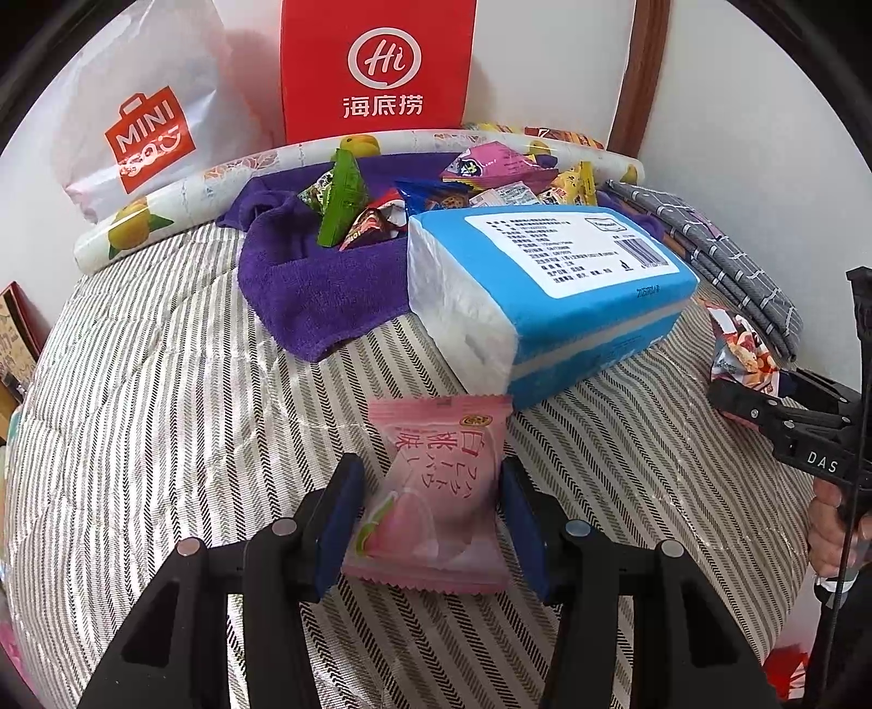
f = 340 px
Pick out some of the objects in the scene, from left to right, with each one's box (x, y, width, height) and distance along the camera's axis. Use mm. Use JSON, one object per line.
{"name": "purple towel", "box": [218, 153, 234, 209], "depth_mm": 147}
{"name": "green snack packet", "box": [317, 149, 52, 99], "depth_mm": 204}
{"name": "blue snack packet", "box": [396, 180, 78, 38], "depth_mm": 194}
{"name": "blue tissue pack", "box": [408, 205, 291, 204], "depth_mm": 106}
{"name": "yellow snack packet", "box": [538, 170, 42, 35], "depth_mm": 253}
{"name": "yellow snack packet", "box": [575, 161, 23, 45], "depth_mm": 260}

